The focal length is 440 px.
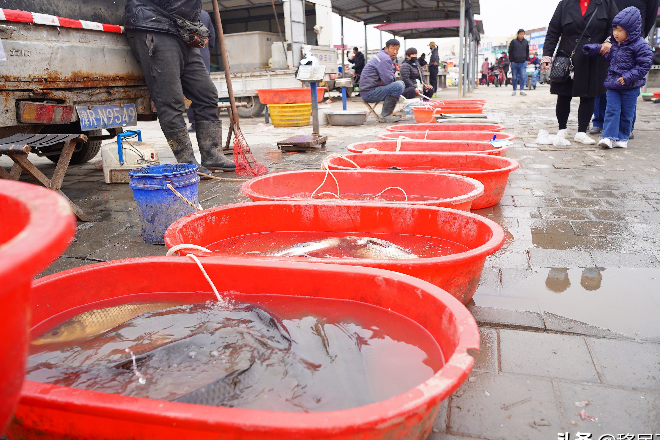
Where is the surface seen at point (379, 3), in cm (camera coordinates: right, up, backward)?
(184, 804, -1626)

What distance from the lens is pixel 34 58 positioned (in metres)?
3.62

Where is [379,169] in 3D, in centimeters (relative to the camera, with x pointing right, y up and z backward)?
(41, 41, -359)

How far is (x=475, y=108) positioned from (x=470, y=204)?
22.9ft

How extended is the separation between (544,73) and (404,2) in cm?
1216

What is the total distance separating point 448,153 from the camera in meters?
4.20

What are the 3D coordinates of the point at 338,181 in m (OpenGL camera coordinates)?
(0.08, 0.32, -3.64)

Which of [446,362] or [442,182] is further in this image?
[442,182]

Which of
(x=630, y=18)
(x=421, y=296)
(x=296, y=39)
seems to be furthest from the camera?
(x=296, y=39)

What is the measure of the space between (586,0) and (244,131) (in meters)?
6.57

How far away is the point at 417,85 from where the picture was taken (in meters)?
11.1

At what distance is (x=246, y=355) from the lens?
147 centimetres

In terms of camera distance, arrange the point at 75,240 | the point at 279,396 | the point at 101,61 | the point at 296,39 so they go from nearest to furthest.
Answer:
the point at 279,396, the point at 75,240, the point at 101,61, the point at 296,39

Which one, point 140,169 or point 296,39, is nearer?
point 140,169

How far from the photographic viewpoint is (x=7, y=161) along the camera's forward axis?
6.39 m

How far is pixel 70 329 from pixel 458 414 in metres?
1.48

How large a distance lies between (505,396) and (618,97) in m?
5.54

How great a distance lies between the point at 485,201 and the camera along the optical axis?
355 centimetres

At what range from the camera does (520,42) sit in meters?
13.6

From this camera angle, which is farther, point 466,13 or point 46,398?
point 466,13

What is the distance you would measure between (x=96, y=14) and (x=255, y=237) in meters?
3.34

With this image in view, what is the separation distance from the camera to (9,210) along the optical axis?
82 cm

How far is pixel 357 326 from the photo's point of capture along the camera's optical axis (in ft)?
5.71
